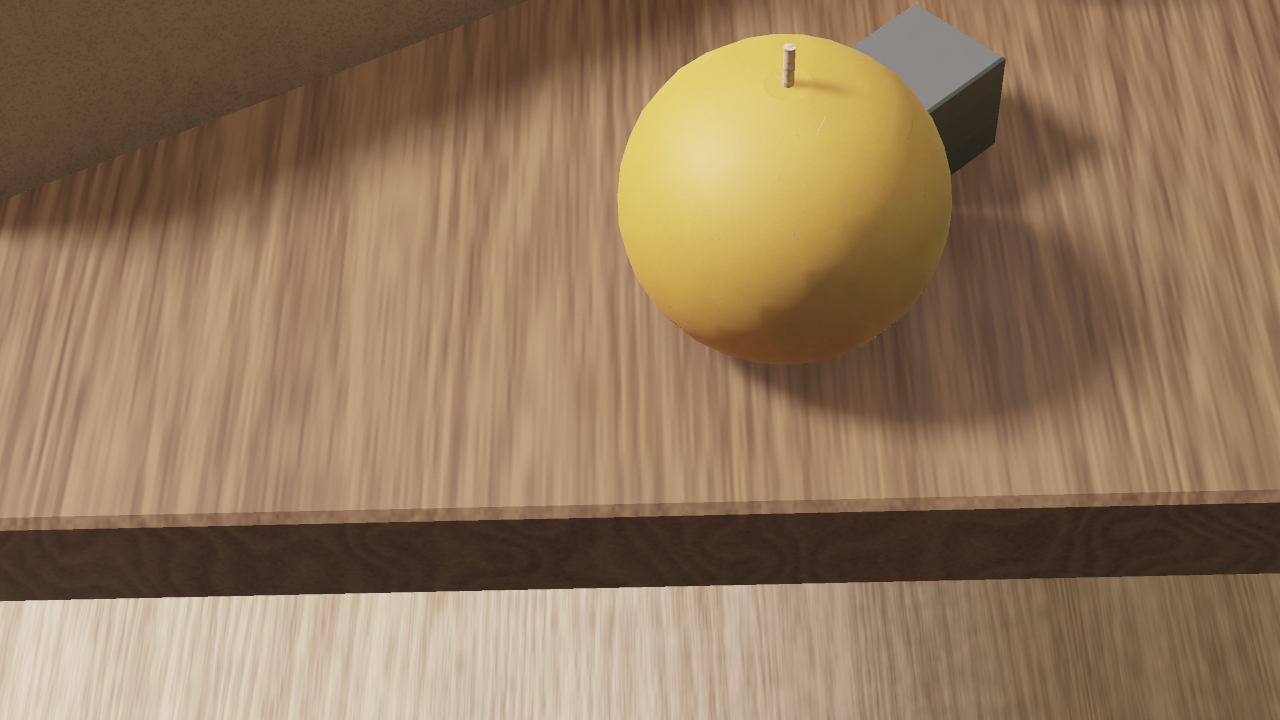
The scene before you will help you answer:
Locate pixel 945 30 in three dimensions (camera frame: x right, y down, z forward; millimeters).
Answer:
(73, -79, 537)

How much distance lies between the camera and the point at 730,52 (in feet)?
1.576

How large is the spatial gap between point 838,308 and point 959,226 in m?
0.077

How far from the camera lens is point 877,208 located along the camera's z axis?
0.461m

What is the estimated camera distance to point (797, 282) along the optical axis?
46.2 centimetres

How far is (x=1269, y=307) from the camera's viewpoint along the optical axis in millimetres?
514

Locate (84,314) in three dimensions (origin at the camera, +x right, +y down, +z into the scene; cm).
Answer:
(-13.0, -1.1, 52.1)

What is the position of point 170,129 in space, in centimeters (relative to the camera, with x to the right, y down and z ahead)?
(-11.7, -5.8, 55.9)

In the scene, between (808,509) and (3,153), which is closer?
(808,509)

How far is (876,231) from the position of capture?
462 millimetres

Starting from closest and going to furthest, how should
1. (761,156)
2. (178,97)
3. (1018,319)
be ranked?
(761,156) → (1018,319) → (178,97)

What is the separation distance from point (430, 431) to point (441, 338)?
0.028 m

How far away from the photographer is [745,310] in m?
0.468

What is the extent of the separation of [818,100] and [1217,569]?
0.140 m

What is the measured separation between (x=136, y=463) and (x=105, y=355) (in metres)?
0.034

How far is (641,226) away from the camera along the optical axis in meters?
0.476

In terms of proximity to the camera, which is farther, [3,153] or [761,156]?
[3,153]

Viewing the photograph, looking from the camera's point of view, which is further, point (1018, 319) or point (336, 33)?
point (336, 33)

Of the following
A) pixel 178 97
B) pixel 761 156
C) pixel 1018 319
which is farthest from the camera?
pixel 178 97

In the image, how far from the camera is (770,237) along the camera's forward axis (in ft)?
1.503

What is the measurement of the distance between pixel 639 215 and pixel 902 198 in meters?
0.056

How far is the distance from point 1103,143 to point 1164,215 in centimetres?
2.8

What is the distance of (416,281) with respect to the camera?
52.5cm
